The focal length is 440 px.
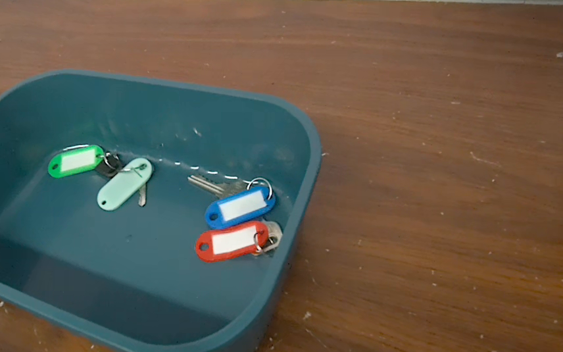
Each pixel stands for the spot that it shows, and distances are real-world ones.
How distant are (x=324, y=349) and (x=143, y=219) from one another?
6.02 inches

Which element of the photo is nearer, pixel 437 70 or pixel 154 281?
pixel 154 281

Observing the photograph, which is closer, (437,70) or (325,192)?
(325,192)

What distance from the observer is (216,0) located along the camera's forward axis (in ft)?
1.745

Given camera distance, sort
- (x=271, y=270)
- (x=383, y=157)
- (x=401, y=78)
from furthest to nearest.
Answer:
1. (x=401, y=78)
2. (x=383, y=157)
3. (x=271, y=270)

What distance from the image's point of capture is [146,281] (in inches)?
11.06

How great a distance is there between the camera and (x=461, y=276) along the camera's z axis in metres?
0.283

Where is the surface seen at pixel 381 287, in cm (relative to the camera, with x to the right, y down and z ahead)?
(5.6, 6.3, 27.8)

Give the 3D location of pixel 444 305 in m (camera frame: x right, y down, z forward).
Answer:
(0.087, 0.069, 0.270)

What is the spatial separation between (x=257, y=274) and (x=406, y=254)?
0.090 meters

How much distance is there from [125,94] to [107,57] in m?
0.191

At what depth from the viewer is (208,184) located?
0.332 m

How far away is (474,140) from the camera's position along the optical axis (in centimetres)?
35.6

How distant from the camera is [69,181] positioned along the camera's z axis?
13.50 inches

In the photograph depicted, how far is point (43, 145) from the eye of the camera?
34.4 centimetres

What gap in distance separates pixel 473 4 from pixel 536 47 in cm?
7.6

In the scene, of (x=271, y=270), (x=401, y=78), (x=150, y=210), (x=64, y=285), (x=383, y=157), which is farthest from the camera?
(x=401, y=78)

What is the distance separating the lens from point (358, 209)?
0.318 metres

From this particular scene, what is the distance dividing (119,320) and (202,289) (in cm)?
5.7

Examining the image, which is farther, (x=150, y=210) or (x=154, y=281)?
(x=150, y=210)

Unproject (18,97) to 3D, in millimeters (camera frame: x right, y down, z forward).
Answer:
(-205, -59, 317)

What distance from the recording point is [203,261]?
28.9 cm

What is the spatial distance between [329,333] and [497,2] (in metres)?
0.347
